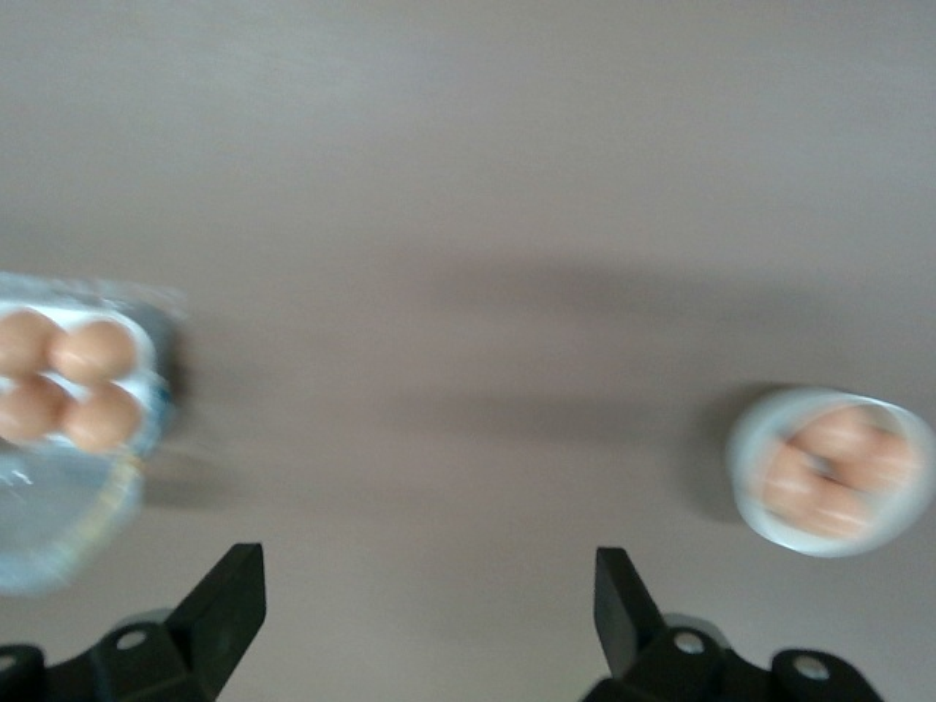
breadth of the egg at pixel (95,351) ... 4.9cm
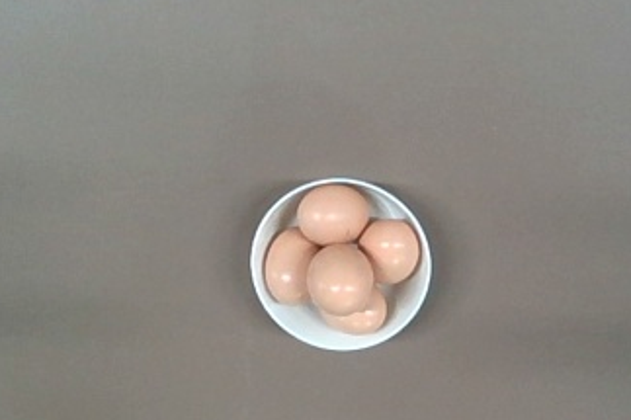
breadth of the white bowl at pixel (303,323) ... 11.9cm
